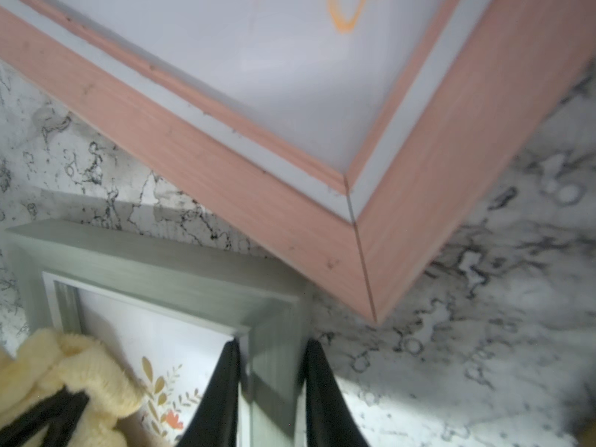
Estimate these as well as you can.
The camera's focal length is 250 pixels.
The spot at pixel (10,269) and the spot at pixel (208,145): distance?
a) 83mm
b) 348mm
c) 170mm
c) 170mm
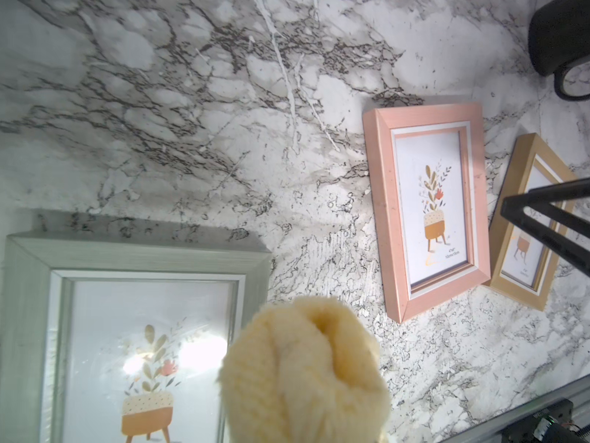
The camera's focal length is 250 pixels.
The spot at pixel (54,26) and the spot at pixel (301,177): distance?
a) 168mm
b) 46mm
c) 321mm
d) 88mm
a) 168mm
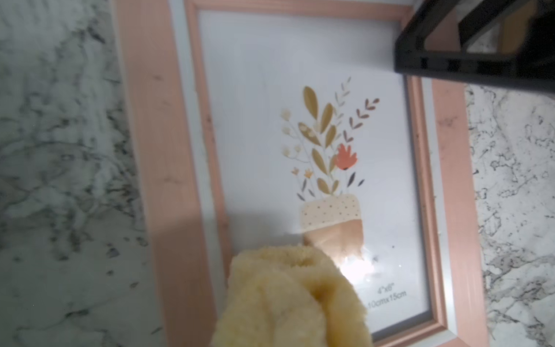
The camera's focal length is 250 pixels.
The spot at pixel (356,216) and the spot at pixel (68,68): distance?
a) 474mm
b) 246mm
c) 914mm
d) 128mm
d) 128mm
